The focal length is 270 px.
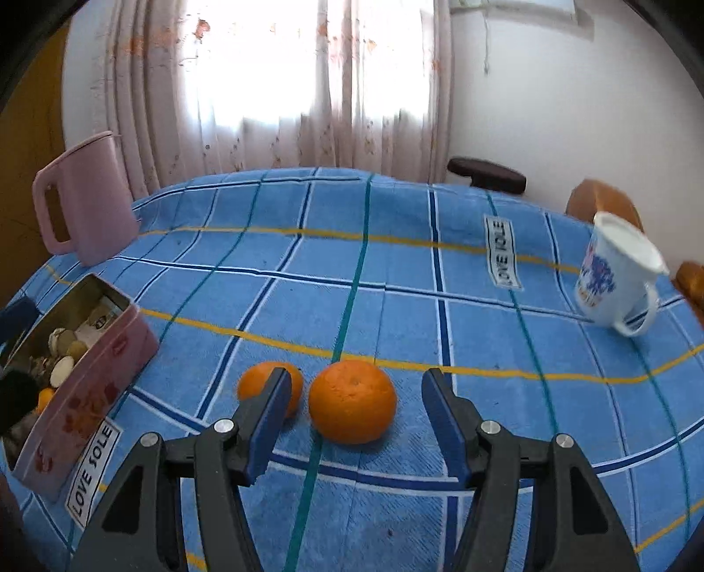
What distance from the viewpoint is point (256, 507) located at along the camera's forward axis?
103 millimetres

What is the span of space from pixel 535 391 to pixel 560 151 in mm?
2323

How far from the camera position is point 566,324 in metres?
0.200

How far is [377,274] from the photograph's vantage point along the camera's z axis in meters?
0.250

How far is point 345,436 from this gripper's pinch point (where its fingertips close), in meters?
0.032

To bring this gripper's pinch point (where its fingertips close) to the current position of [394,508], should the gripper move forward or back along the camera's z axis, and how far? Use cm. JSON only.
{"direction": "back", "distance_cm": 2.5}

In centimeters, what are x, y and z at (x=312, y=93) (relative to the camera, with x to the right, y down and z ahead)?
(-20.6, -101.3, 100.8)

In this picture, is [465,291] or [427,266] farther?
[427,266]

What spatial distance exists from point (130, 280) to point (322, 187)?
275 millimetres

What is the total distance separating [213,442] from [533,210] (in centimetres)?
36.8

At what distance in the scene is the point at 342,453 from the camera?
0.425 feet

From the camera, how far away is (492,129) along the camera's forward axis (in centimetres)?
171.0

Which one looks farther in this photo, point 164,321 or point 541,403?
point 164,321

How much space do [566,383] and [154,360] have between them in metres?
0.322

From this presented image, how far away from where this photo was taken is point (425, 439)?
0.134m

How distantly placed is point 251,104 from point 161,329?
1.149m

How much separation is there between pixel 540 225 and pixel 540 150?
83.43 inches

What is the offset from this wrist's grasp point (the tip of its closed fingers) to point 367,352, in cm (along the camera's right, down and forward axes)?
(0.8, -0.2, 5.4)

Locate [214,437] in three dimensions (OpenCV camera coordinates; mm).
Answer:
(-41, 40, 65)

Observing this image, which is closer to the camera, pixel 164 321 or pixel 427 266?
pixel 164 321

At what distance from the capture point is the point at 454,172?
1678 millimetres

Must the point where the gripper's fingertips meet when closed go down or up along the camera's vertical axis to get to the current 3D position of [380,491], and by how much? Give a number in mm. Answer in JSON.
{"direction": "down", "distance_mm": 59}

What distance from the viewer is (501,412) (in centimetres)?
14.0

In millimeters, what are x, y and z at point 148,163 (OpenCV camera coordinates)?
(-763, -514, 676)

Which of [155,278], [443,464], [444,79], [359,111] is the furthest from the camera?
[444,79]

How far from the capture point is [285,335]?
7.61 inches

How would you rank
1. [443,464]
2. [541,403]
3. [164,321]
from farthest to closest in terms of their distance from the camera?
[164,321] > [541,403] > [443,464]
